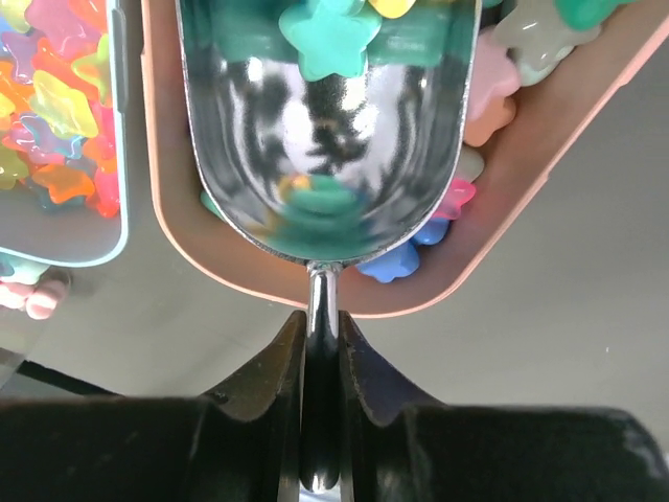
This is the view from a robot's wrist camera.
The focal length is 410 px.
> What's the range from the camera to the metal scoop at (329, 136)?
approx. 111 millimeters
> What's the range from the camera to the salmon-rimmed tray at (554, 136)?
approx. 110 millimeters
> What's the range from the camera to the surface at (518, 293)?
approx. 206 millimeters
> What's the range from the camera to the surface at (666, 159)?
approx. 141 millimeters
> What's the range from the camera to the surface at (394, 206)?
approx. 120 millimeters
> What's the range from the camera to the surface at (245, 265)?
approx. 155 millimeters
